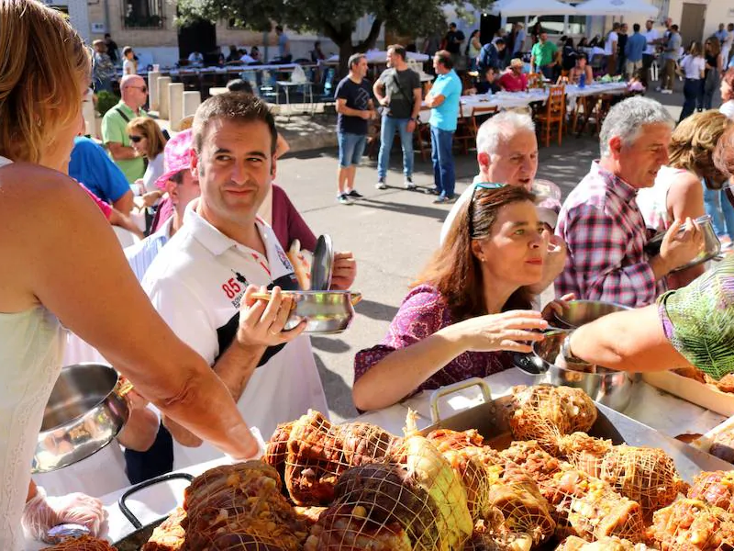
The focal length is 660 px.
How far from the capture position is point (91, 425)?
1.63m

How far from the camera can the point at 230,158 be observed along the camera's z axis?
92.0 inches

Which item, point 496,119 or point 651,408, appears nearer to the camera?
point 651,408

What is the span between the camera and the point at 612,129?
3.57 metres

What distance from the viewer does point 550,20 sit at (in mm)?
28069

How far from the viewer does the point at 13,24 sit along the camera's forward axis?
114 centimetres

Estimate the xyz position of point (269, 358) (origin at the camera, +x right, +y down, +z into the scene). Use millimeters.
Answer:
(-354, 301, 2372)

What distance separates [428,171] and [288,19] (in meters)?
4.98

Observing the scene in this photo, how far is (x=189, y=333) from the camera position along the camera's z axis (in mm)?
2123

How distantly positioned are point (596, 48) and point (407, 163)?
15785 mm

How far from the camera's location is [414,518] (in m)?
1.09

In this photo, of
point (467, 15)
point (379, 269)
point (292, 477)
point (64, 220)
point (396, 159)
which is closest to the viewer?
point (64, 220)

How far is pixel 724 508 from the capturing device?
1560 millimetres

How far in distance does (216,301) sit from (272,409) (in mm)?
478

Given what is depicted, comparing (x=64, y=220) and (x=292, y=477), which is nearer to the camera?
(x=64, y=220)

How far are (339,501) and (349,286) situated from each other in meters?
1.59

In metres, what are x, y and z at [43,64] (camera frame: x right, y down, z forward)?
(-0.59, -0.38, 1.18)

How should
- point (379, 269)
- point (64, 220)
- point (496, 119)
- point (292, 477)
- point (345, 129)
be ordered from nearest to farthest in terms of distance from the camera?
1. point (64, 220)
2. point (292, 477)
3. point (496, 119)
4. point (379, 269)
5. point (345, 129)

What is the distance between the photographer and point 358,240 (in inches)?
312

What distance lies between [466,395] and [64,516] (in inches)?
55.9

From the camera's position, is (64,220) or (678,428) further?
(678,428)

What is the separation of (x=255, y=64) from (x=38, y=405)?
21.4 meters

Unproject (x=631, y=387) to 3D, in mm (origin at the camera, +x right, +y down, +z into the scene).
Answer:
(976, 411, 2419)
